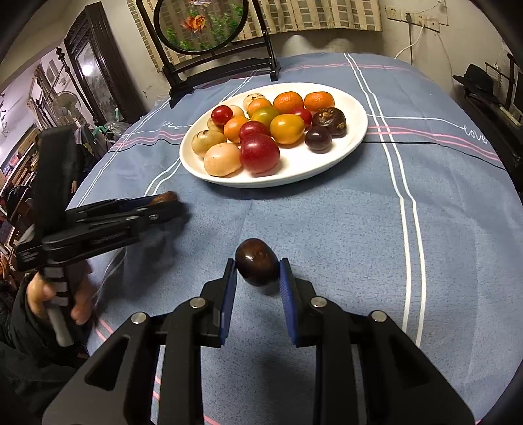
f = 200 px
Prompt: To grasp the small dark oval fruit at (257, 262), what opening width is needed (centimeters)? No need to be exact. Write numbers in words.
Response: Two centimetres.

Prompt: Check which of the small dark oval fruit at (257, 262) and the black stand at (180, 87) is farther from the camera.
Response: The black stand.

